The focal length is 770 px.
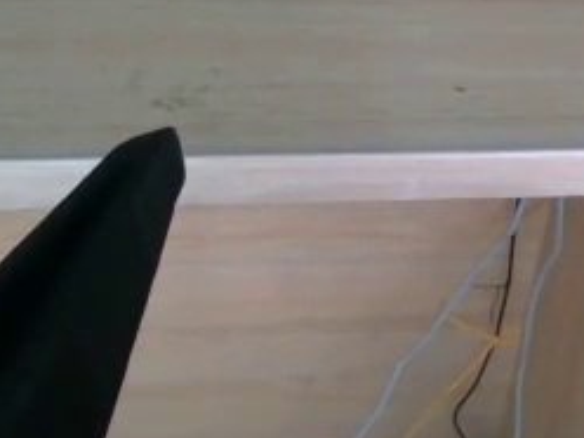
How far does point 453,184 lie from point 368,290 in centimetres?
70.1

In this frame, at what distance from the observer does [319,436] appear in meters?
1.13

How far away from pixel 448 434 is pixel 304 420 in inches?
8.11

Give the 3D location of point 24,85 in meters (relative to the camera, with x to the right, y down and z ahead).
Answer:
(-0.086, -0.043, 0.267)

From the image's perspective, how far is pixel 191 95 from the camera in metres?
0.26

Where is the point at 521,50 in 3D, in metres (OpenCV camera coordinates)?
(0.085, -0.063, 0.279)

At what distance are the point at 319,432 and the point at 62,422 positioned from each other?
107.3 centimetres

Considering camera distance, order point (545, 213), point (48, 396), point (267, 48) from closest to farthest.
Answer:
point (48, 396)
point (267, 48)
point (545, 213)

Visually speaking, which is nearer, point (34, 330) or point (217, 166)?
point (34, 330)

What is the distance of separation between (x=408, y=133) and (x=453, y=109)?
21mm

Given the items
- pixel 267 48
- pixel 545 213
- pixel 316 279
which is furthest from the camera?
pixel 316 279

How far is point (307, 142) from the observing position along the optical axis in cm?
23.8

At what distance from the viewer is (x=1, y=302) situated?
0.307ft

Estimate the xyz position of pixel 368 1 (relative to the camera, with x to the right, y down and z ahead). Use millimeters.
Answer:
(30, -89, 312)

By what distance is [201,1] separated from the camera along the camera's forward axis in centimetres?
31.4

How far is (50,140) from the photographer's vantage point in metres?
0.24

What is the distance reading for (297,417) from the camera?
3.617 feet

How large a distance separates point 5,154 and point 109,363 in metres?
0.15

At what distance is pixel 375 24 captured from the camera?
29.6 centimetres

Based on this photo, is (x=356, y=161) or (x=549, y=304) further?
(x=549, y=304)

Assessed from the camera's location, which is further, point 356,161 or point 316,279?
point 316,279

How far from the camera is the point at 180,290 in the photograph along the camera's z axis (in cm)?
92.3

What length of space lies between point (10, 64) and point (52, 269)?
0.20m
